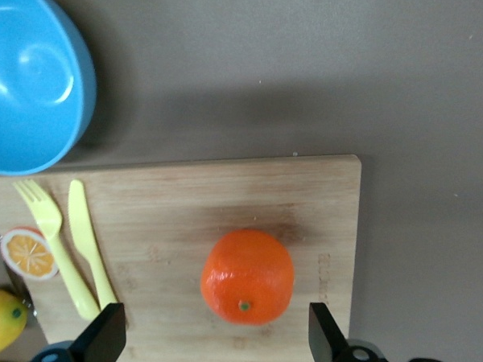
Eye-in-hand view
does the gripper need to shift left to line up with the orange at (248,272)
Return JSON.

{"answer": false}

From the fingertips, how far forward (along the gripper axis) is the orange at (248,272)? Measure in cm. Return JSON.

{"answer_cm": 5.6}

